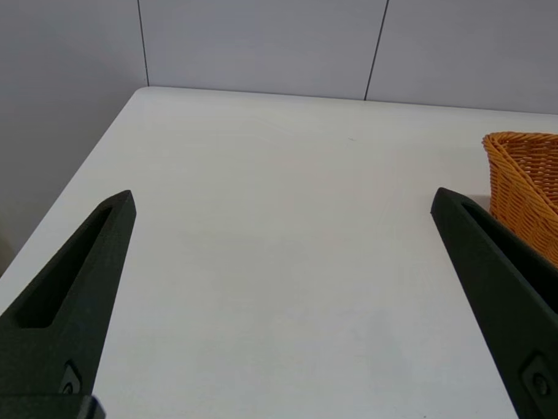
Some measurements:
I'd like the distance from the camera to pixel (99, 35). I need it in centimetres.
61.0 cm

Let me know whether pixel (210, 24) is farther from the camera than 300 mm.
yes

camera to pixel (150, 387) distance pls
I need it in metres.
0.275 m

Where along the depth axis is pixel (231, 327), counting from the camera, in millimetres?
323 mm

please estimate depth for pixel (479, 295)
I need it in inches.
4.0 in

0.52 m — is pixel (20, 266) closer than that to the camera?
yes

